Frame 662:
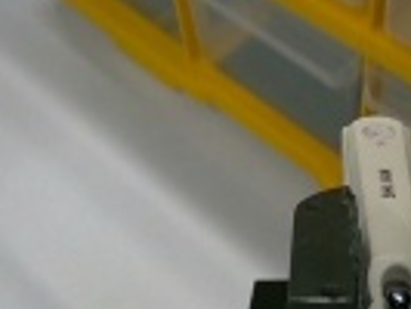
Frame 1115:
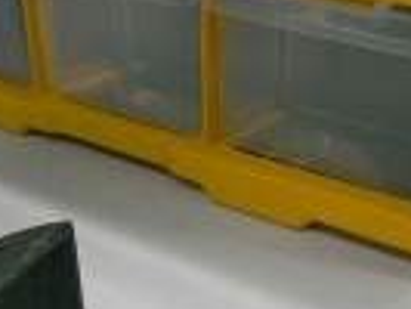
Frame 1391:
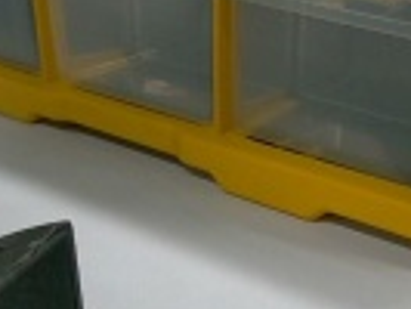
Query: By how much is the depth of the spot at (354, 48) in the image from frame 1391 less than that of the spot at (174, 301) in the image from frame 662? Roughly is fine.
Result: 5 centimeters
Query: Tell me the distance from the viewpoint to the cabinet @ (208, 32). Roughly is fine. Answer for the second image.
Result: 31 centimeters
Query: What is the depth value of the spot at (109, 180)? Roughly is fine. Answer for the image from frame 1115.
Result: 36 centimeters
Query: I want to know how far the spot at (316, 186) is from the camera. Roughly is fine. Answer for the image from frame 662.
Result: 35 centimeters
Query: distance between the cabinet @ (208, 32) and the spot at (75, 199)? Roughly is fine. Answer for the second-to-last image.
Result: 10 centimeters
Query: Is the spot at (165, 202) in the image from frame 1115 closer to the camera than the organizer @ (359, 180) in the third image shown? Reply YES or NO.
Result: NO
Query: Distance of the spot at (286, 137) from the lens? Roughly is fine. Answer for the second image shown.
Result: 31 centimeters
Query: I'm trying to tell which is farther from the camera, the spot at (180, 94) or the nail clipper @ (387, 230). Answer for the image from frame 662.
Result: the spot at (180, 94)
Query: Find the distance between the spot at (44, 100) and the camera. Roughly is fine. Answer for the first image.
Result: 41 centimeters
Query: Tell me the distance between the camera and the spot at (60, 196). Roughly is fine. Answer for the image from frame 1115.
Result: 35 centimeters
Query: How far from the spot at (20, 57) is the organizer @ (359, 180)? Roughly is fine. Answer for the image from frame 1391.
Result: 23 centimeters
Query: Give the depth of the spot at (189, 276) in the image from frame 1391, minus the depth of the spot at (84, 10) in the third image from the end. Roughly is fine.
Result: -16 centimeters
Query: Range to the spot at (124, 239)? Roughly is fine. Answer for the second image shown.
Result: 31 centimeters
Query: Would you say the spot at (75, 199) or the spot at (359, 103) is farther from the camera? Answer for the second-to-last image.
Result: the spot at (75, 199)
